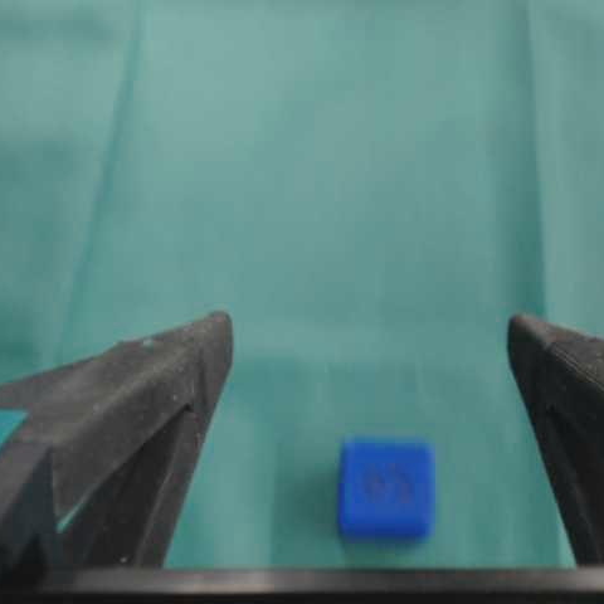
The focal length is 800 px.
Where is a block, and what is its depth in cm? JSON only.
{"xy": [386, 486], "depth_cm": 32.1}
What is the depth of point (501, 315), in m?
0.40
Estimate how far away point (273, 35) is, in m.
0.47
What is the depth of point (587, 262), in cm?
41.2
